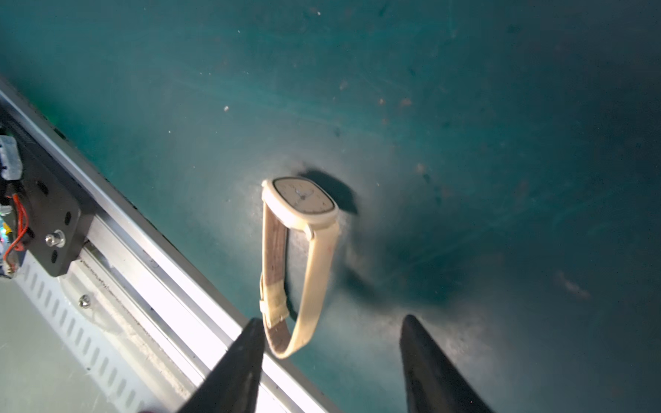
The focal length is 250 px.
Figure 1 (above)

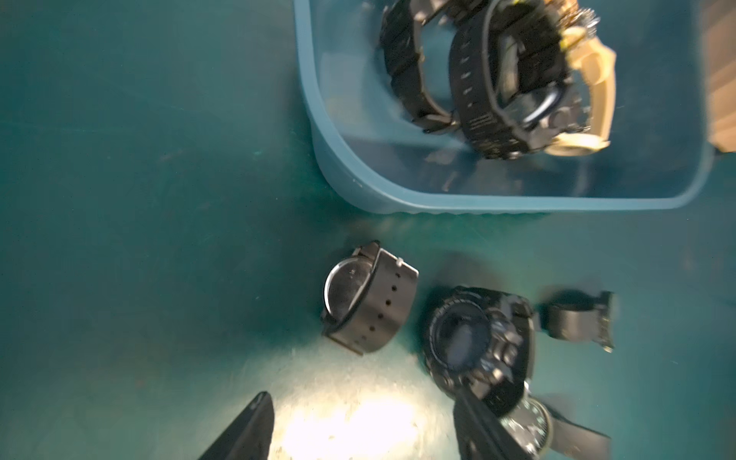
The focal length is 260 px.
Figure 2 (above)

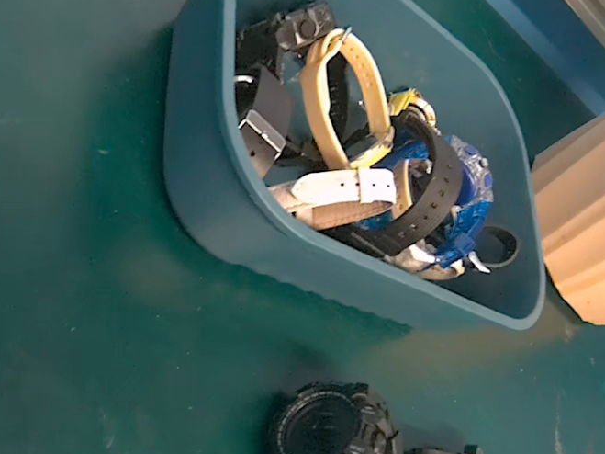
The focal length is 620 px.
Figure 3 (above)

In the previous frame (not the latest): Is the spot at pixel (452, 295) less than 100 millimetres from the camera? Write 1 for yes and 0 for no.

0

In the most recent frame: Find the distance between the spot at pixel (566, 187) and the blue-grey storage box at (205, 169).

About 360 millimetres

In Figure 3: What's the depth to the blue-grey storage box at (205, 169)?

About 245 millimetres

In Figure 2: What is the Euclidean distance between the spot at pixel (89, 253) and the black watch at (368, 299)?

About 134 millimetres

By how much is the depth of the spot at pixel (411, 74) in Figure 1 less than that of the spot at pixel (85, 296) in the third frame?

112 millimetres

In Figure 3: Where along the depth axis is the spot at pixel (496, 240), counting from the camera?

About 391 millimetres

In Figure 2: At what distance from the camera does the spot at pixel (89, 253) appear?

About 122 millimetres

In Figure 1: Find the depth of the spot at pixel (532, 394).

About 121 millimetres

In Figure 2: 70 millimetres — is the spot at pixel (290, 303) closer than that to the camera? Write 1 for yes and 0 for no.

0

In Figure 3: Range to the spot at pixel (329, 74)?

About 334 millimetres

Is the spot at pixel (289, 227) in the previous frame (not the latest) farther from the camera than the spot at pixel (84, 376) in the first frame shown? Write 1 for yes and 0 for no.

0

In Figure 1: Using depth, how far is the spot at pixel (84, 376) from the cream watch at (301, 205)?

About 245 millimetres

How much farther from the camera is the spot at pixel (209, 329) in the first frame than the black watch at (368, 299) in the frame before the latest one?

61 millimetres

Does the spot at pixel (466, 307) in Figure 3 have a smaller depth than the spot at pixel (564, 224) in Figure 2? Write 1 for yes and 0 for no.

0

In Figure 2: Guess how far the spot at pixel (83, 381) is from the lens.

About 119 millimetres

